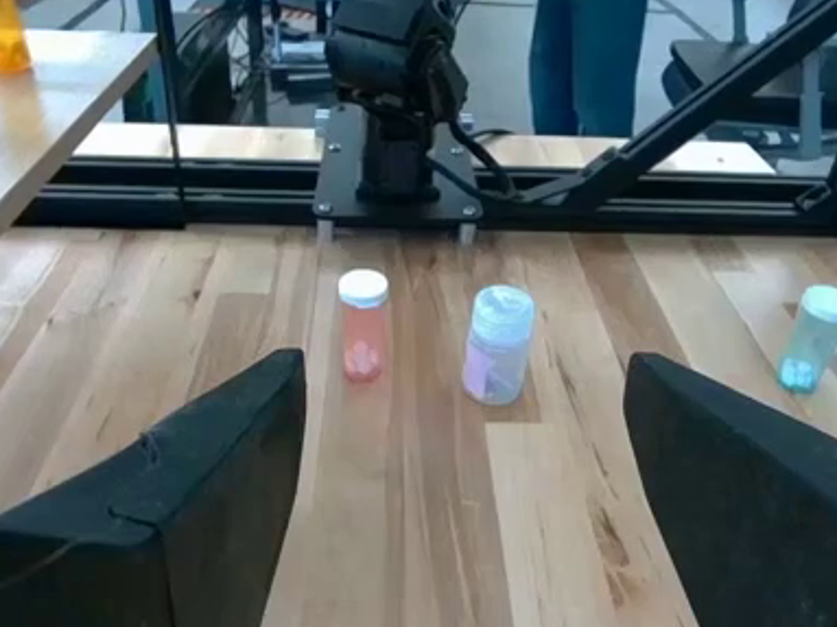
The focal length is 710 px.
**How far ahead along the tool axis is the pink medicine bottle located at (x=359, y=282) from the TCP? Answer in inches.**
10.2 inches.

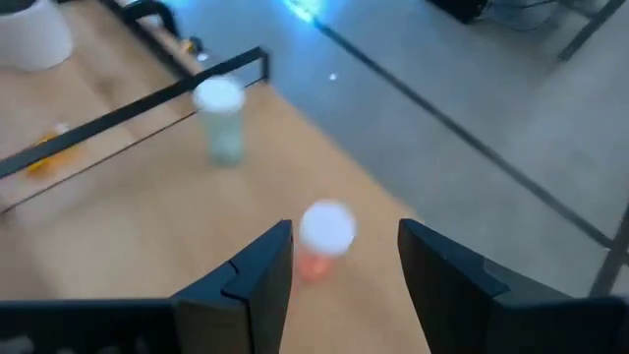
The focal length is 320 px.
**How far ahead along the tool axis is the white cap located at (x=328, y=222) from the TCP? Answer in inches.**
1.6 inches.

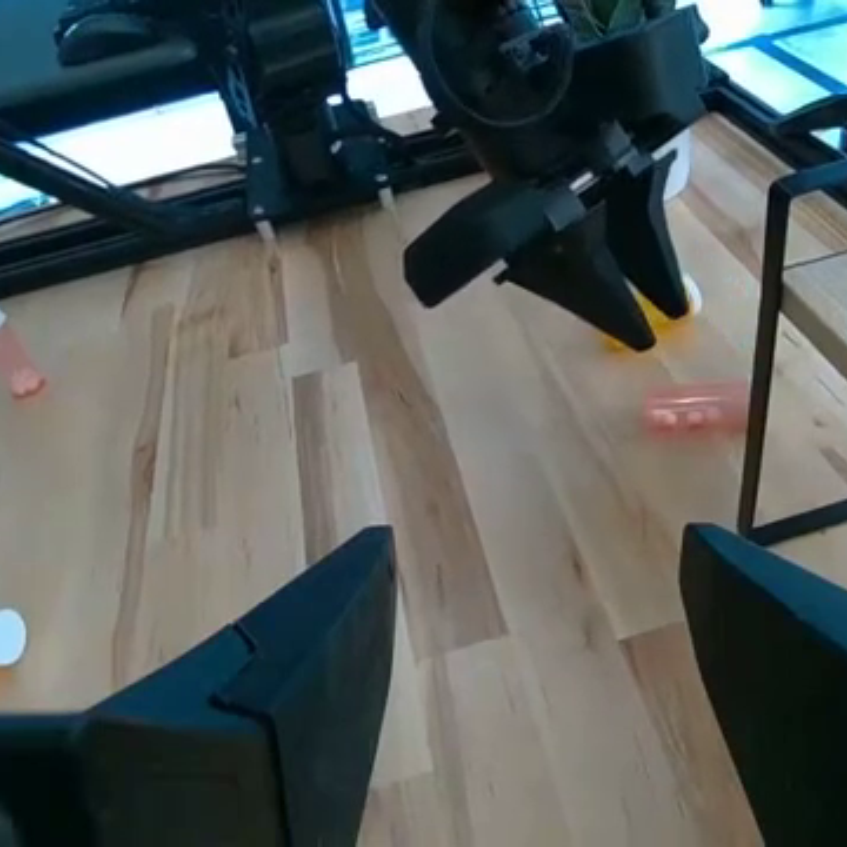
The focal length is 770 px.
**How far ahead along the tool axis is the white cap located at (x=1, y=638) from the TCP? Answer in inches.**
8.2 inches.

